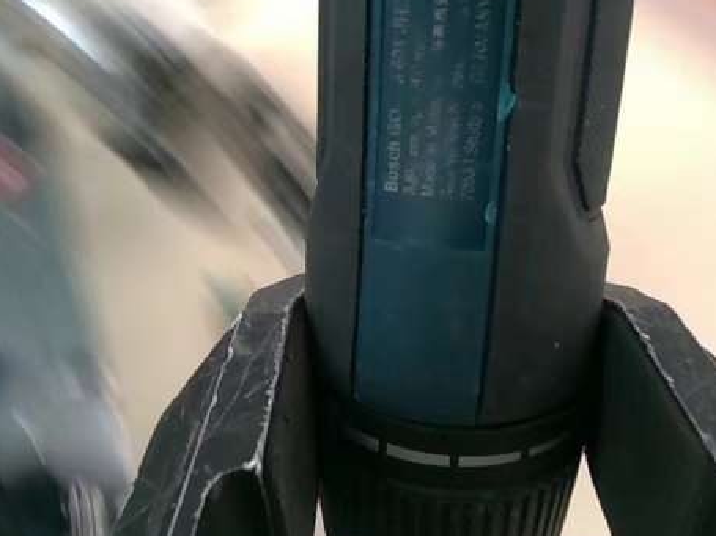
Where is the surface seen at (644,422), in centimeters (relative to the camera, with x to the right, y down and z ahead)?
(3.1, 1.7, 6.5)

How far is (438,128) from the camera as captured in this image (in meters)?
0.060

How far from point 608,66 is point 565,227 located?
0.68 inches

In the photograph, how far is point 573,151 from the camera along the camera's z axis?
6.1cm

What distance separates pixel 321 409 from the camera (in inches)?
3.13

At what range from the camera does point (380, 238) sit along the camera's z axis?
0.215ft

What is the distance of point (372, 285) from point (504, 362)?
0.017 metres

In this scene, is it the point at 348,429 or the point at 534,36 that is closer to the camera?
the point at 534,36

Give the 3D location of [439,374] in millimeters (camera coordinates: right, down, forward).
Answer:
(9, 12, 68)

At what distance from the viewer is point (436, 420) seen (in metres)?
0.070

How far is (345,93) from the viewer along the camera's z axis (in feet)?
0.208

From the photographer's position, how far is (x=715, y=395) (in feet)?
0.200

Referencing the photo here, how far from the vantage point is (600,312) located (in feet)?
0.244

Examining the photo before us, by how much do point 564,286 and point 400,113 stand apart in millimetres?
26

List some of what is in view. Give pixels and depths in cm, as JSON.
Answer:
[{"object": "collar", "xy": [450, 469], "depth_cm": 7.3}]
